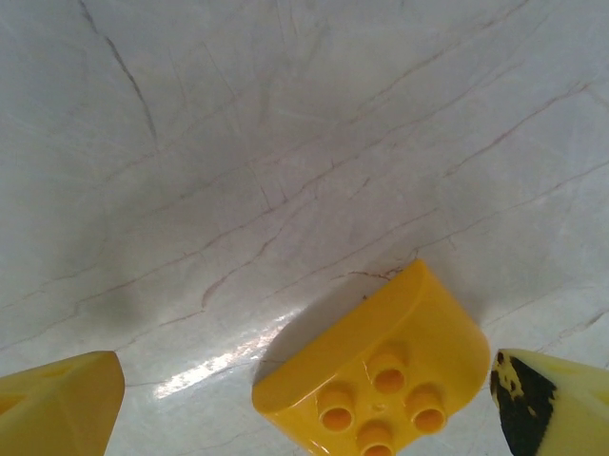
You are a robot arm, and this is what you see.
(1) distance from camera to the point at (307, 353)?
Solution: Somewhere near 4.1 in.
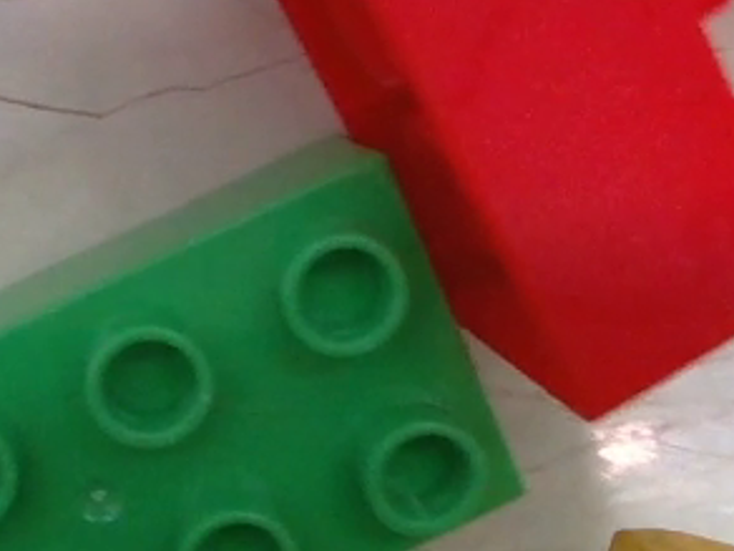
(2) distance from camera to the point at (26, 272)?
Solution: Somewhere near 3.6 in.
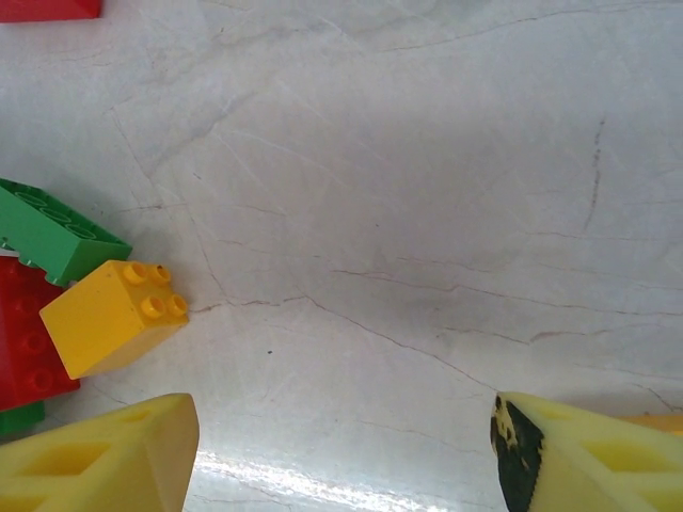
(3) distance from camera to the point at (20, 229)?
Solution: Somewhere near 6.8 in.
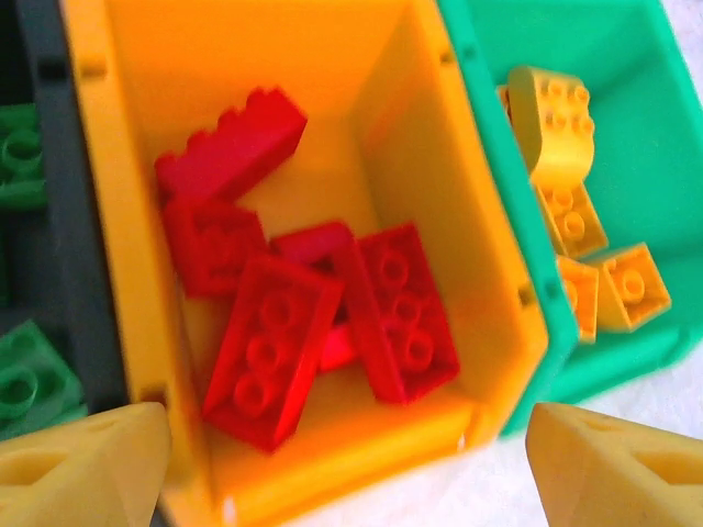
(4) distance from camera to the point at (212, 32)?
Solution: Somewhere near 5.7 in.
